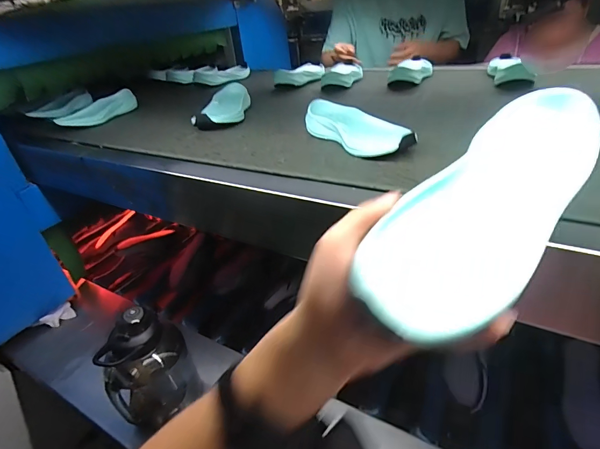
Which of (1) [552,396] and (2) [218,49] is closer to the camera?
(1) [552,396]

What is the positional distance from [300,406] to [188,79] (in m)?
1.059

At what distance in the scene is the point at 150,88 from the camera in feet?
3.489

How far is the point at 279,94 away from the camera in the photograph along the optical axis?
886 millimetres

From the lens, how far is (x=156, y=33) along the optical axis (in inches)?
41.82

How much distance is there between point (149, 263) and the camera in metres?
1.136

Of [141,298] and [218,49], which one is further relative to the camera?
[218,49]

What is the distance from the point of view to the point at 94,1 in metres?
0.869

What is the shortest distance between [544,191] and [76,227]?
0.998 metres

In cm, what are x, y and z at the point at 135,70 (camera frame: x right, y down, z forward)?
(-51.3, -48.1, 108.5)

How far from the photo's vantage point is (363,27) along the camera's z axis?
1322 millimetres

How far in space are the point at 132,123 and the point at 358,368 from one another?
789mm

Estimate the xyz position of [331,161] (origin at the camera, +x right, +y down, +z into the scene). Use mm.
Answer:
(45, -89, 491)

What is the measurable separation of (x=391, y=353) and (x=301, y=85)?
855 mm

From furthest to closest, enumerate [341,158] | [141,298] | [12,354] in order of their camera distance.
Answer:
[141,298] → [12,354] → [341,158]

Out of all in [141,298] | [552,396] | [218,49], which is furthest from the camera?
[218,49]

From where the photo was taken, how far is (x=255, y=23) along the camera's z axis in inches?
49.82

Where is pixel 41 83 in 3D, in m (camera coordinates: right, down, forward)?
(-0.618, -0.337, 0.830)

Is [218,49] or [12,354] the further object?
[218,49]

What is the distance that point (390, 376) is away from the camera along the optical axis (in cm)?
69.5

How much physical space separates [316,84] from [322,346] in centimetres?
85.4

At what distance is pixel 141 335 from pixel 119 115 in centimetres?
57.2

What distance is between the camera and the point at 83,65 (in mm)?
928
